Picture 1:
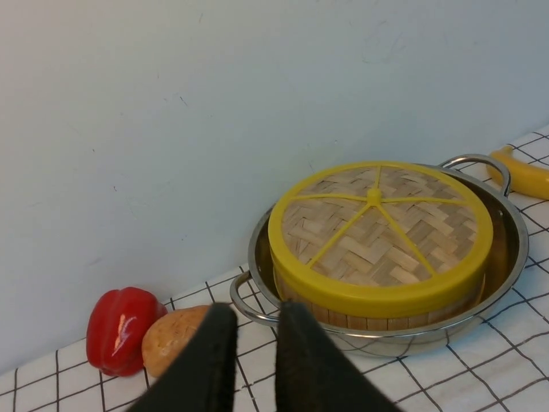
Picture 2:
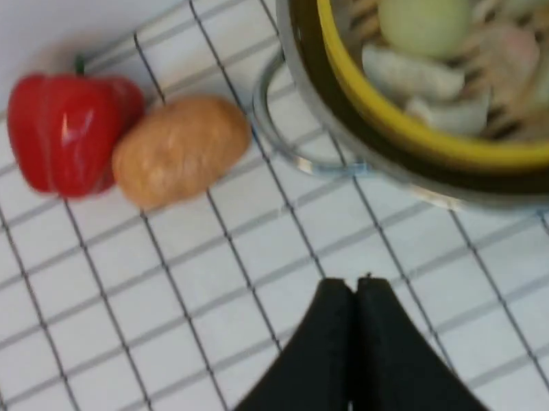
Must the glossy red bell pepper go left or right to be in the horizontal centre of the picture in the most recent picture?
right
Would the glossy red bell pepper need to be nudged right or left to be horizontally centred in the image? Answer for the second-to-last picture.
right
